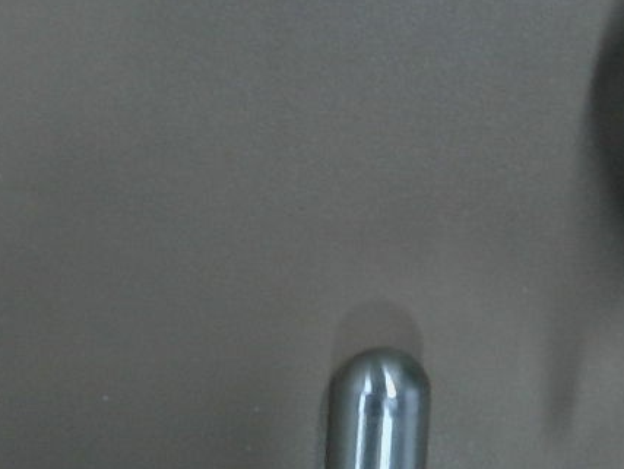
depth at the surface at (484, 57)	17.2 cm
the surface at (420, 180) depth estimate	17.6 cm
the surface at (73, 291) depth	18.2 cm
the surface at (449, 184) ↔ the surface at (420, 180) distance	0.8 cm
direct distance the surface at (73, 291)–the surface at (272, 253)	5.3 cm
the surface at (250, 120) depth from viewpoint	17.5 cm
